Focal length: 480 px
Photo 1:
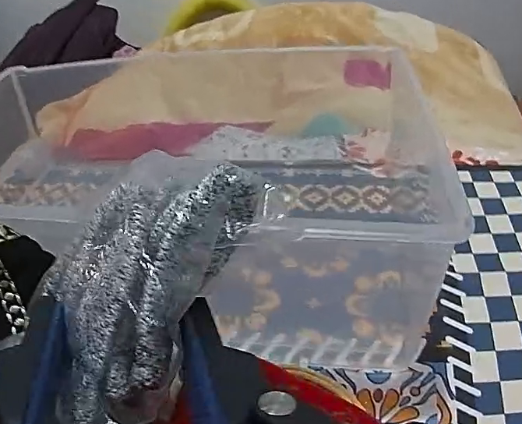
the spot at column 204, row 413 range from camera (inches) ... 3.3
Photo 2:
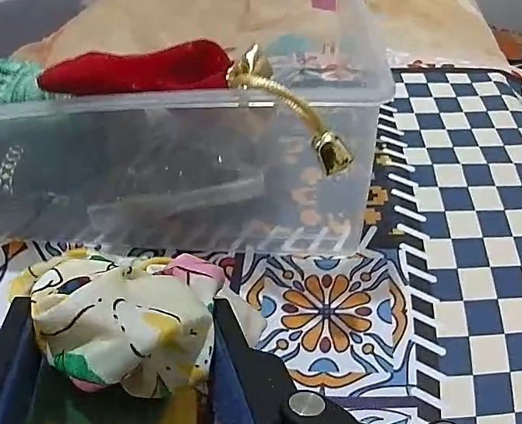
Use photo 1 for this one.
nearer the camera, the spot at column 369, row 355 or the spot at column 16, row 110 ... spot at column 369, row 355
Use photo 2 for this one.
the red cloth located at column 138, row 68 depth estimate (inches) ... 6.1
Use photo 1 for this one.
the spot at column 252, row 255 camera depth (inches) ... 5.8
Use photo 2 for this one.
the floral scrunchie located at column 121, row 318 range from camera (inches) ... 4.0
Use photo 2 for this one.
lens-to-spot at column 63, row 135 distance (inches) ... 6.0
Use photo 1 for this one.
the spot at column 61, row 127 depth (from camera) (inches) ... 12.1
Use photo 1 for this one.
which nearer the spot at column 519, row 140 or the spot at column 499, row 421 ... spot at column 499, row 421
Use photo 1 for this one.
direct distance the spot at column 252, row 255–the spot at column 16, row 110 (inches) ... 9.1
